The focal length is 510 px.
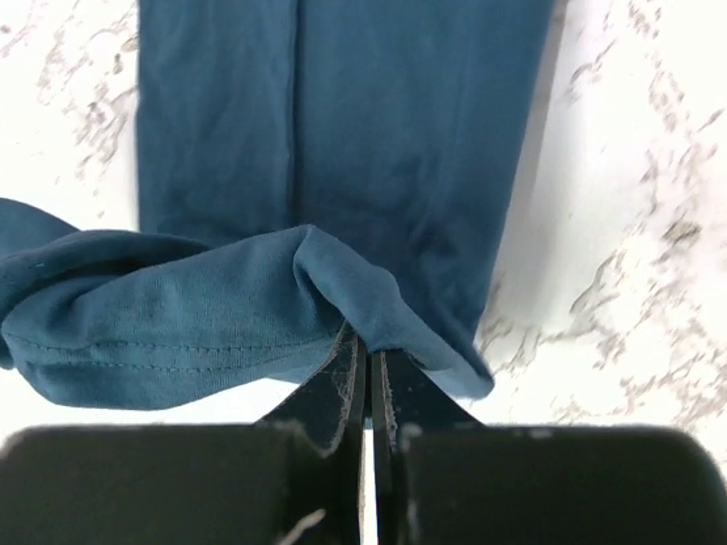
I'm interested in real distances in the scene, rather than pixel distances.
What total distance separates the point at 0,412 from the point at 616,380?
40.9 centimetres

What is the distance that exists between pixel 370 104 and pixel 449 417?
178 millimetres

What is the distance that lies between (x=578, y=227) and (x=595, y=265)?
17 millimetres

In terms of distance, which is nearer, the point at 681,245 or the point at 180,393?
the point at 180,393

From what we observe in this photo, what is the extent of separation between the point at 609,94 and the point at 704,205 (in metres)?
0.056

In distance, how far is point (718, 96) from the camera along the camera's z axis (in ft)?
0.608

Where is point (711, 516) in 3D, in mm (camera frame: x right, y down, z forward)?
(21, 15, 31)

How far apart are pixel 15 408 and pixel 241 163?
0.267 metres

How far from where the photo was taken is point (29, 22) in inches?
12.02

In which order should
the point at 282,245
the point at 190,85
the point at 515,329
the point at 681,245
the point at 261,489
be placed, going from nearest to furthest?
the point at 261,489
the point at 282,245
the point at 681,245
the point at 515,329
the point at 190,85

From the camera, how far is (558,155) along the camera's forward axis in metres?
0.210

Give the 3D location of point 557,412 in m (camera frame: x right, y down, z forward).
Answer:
(0.087, 0.062, 0.228)

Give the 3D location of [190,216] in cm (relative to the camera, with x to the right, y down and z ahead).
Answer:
(-9.3, -3.0, 27.6)

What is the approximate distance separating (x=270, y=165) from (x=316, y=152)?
2.4 centimetres

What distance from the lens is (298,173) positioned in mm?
250

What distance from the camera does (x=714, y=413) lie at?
0.669ft

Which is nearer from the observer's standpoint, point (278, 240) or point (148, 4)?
point (278, 240)

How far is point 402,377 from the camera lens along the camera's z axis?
0.099m

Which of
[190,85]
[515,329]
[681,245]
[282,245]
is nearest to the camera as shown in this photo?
[282,245]

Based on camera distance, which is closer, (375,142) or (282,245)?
(282,245)

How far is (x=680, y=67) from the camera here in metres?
0.188

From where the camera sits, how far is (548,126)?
0.209 meters

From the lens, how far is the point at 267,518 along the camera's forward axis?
32mm
